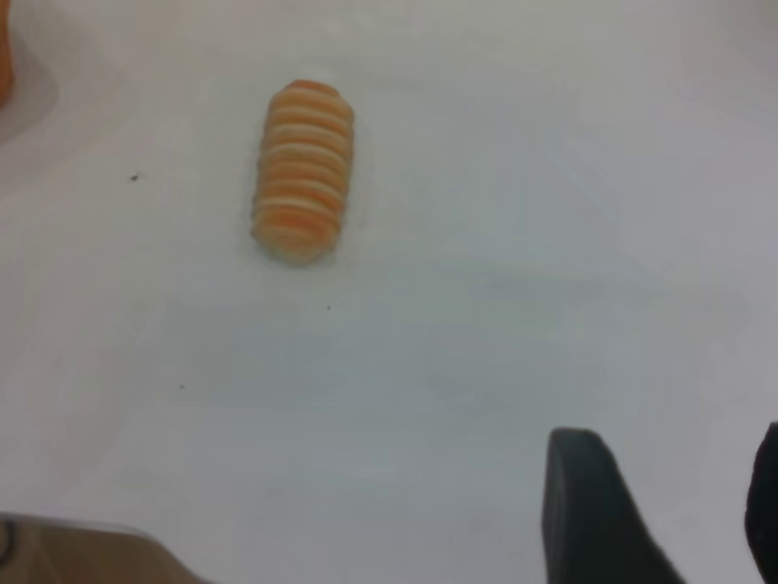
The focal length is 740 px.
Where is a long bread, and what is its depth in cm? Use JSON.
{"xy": [302, 170], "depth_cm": 49.2}
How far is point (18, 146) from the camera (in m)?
0.55
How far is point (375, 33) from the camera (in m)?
0.62
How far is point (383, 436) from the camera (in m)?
0.44
